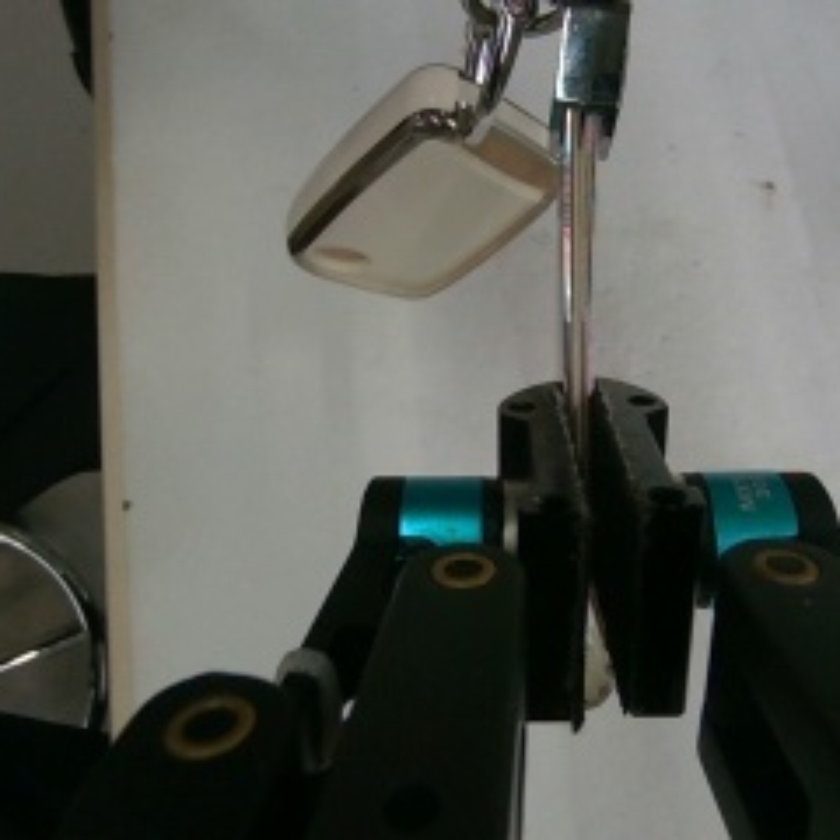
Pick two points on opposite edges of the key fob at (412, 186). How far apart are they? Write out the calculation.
Real span ≈ 3.5 cm
Opposite edges: (354, 128), (483, 257)
Span in the image = sqrt((483 - 354)^2 + (257 - 128)^2) = 182 px
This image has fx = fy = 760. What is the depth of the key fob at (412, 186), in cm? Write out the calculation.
Distance from the camera = focal length * real span / span in the image = 760 * 3.5 / 182 = 14.6 cm
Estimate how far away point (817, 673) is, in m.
0.054
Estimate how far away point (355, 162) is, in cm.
13.9
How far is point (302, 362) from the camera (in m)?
0.271
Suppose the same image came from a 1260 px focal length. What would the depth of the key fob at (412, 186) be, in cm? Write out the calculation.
Distance from the camera = focal length * real span / span in the image = 1260 * 3.5 / 182 = 24.2 cm
